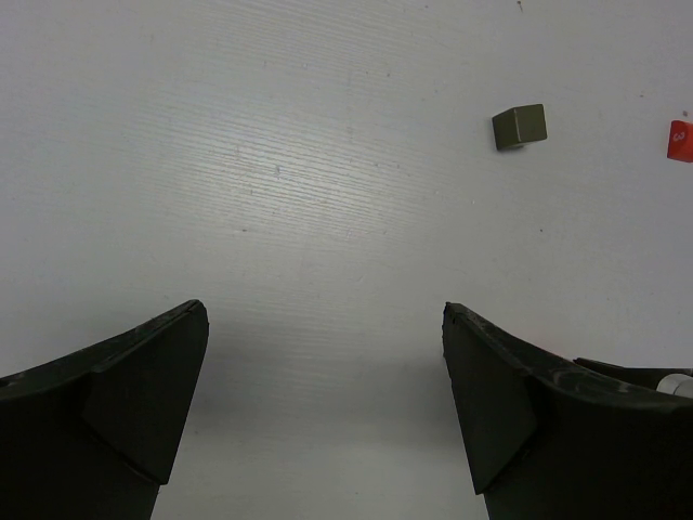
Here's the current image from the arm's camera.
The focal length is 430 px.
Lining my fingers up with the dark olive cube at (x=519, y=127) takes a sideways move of 14.8cm right.
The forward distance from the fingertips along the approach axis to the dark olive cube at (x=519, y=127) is 21.8cm.
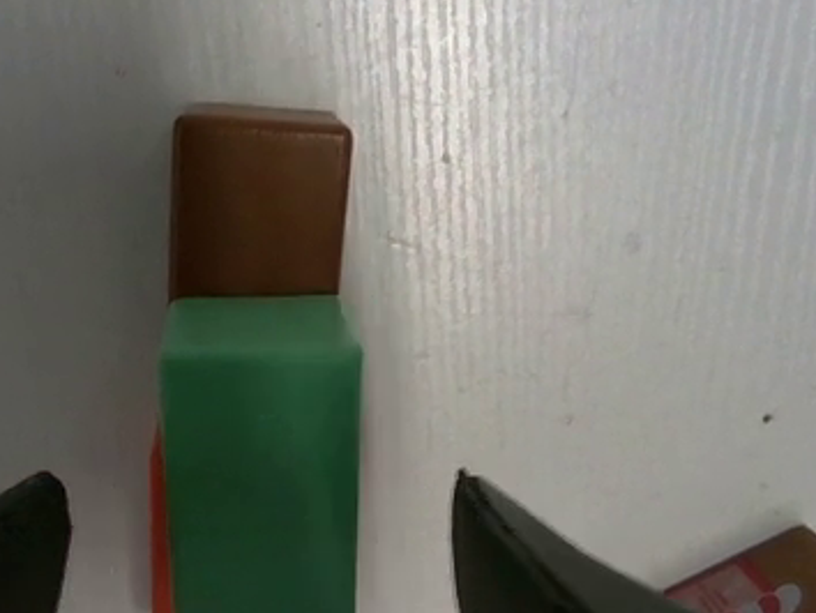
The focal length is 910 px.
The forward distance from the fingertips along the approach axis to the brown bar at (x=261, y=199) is 3.9cm.
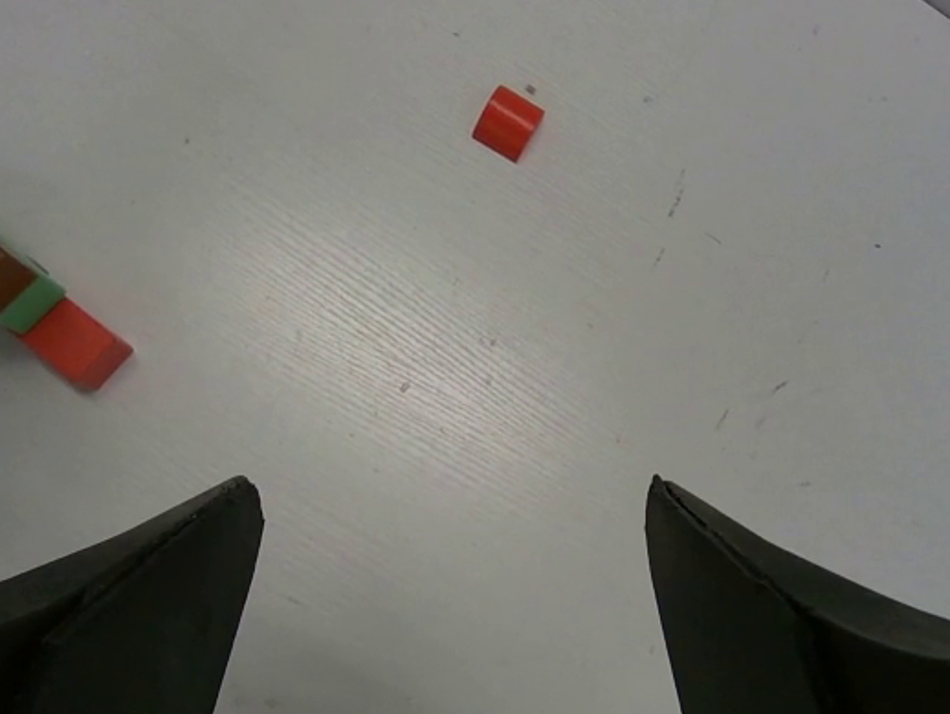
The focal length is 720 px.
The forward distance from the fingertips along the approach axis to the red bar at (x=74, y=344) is 16.7cm.
